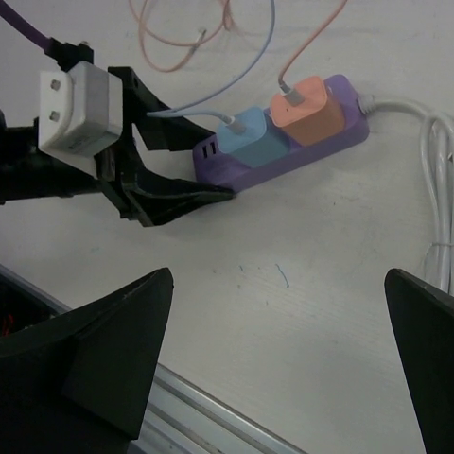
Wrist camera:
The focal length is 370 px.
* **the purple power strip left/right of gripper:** Left.
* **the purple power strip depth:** 33 centimetres.
